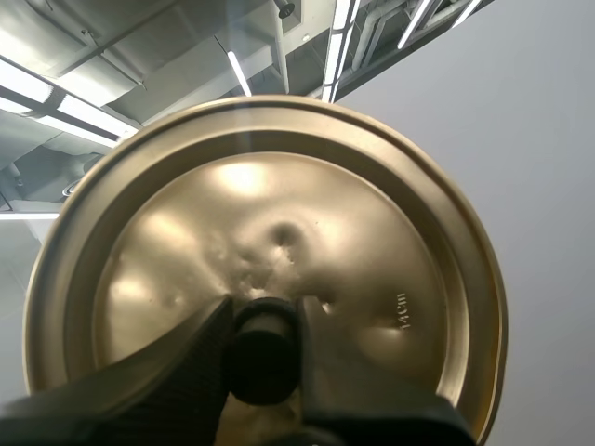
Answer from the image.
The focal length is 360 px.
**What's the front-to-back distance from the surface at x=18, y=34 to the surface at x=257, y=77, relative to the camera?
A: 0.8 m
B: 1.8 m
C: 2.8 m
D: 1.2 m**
D: 1.2 m

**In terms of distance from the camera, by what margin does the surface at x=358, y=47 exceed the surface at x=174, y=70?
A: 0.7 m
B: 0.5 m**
B: 0.5 m

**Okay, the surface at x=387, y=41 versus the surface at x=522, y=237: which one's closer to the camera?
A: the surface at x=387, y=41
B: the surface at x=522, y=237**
B: the surface at x=522, y=237

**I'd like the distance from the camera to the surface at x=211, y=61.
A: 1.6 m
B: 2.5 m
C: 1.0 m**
B: 2.5 m

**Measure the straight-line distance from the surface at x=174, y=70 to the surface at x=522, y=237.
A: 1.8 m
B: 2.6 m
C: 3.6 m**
B: 2.6 m

